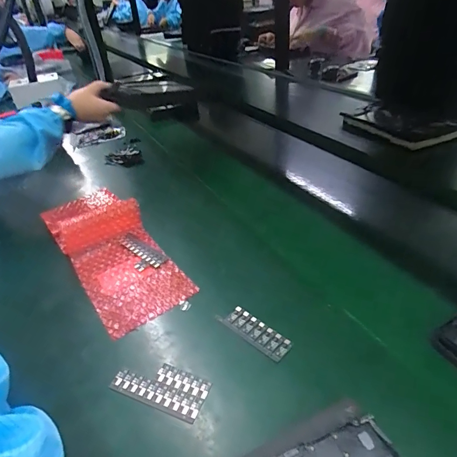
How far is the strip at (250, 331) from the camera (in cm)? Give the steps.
Edges: (229, 313), (286, 354)
True size ~ 8.0 cm
Size in pixels = sqrt((286 - 229)**2 + (354 - 313)**2) = 70 px
Focal length ~ 360 px
Distance = focal length * true size / size in pixels = 360 * 8.0 / 70 = 41.1 cm
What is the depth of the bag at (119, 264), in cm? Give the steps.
Edges: (86, 195), (156, 317)
True size ~ 20.5 cm
Size in pixels = sqrt((156 - 86)**2 + (317 - 195)**2) = 141 px
Distance = focal length * true size / size in pixels = 360 * 20.5 / 141 = 52.3 cm
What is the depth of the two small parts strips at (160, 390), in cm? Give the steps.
Edges: (119, 371), (201, 407)
True size ~ 9.1 cm
Size in pixels = sqrt((201 - 119)**2 + (407 - 371)**2) = 90 px
Distance = focal length * true size / size in pixels = 360 * 9.1 / 90 = 36.4 cm
